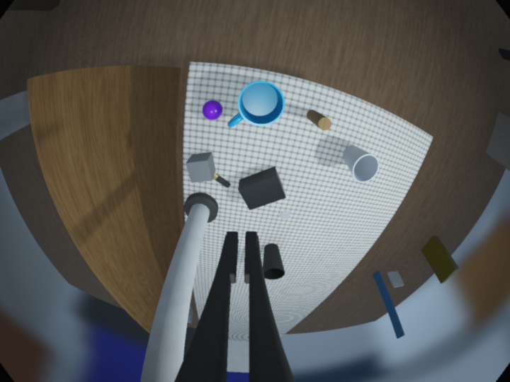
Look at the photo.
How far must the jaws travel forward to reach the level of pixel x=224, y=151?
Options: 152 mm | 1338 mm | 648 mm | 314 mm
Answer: 314 mm
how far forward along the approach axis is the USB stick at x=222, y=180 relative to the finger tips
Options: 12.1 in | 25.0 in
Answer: 12.1 in
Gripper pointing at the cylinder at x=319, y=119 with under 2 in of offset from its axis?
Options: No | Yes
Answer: No
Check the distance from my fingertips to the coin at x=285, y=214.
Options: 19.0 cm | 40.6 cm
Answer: 40.6 cm
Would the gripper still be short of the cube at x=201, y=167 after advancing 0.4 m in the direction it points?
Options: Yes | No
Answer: No
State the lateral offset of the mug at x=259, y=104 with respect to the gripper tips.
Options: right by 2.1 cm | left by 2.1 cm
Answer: right by 2.1 cm
